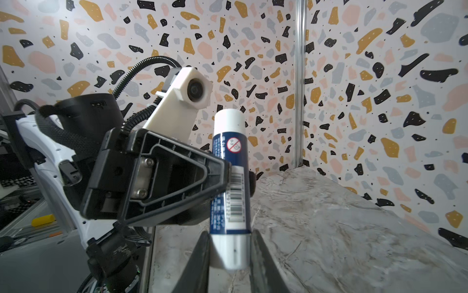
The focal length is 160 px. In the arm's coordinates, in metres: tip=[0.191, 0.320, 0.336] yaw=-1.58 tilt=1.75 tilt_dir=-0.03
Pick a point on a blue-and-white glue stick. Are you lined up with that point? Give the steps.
Blue-and-white glue stick: pixel (229, 219)
Going straight down, the gripper lands at: (228, 239)
Gap right in the image ≈ 0.002 m
Gap up in the image ≈ -0.002 m
Image right, in the arm's axes = (cos(yaw), sin(yaw)) = (cos(-1.58), sin(-1.58)) = (-0.009, -1.000)
Image up, in the arm's axes = (-sin(yaw), cos(yaw)) = (1.000, -0.009)
Move = gap right × image right + gap up × image up = 0.002 × (-0.009, -1.000) + (-0.002) × (1.000, -0.009) = (-0.002, -0.002) m
Goal = tip + move = (0.191, 0.320) + (-0.002, -0.002) = (0.189, 0.318) m
Distance to move = √((-0.002)² + (-0.002)²) = 0.003 m
Lined up (within 0.02 m)? 0.003 < 0.02, so yes
